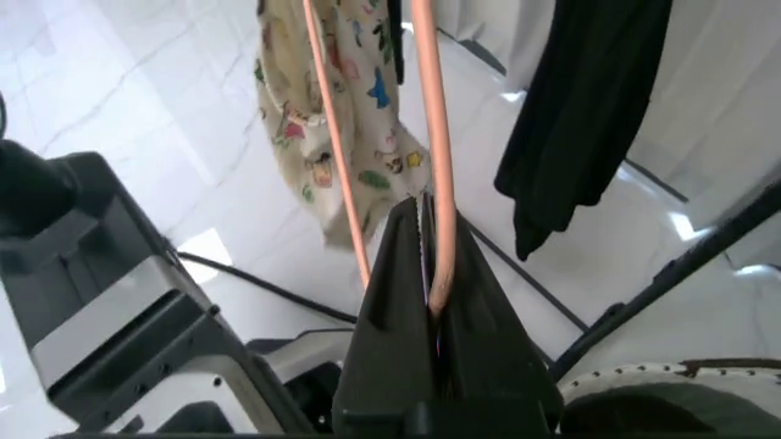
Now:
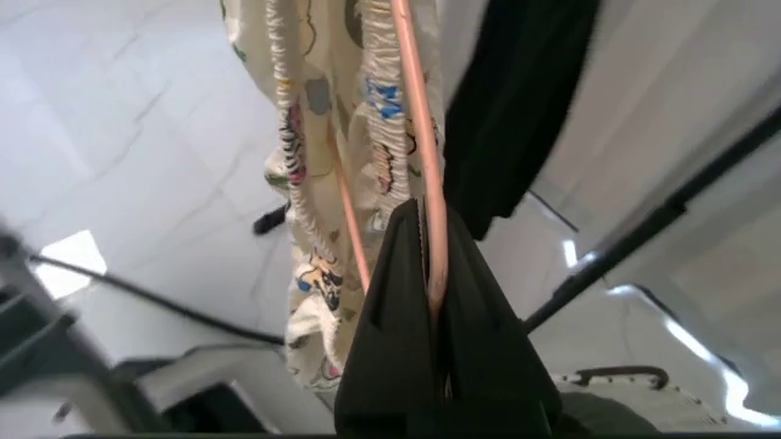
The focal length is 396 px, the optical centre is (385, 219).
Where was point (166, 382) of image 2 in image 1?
[286, 359]
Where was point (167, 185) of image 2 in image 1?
[274, 187]
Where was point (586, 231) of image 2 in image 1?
[700, 199]
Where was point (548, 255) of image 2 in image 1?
[655, 231]
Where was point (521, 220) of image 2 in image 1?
[622, 196]
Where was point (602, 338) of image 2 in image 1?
[725, 323]
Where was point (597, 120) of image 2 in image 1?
[711, 78]
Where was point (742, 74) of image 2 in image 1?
out of view
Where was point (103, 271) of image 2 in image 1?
[229, 264]
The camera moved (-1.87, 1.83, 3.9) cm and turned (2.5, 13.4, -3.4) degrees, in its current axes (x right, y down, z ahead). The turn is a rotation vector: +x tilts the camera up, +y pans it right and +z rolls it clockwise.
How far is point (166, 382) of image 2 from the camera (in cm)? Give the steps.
Match in image 1: (286, 359)
Lens distortion: small
Corrected for the turn = (286, 359) rotated by (-2.5, -13.4, 3.4) degrees = (167, 384)
Parallax in y = 384 - 382 = 2 px, too small to triangulate
Depth ~ 71.4 cm
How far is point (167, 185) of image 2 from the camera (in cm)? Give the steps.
Match in image 1: (274, 187)
Lens distortion: small
Corrected for the turn = (274, 187) rotated by (-2.5, -13.4, 3.4) degrees = (167, 192)
Parallax in y = 192 - 185 = 7 px, too small to triangulate
Depth ~ 124.9 cm
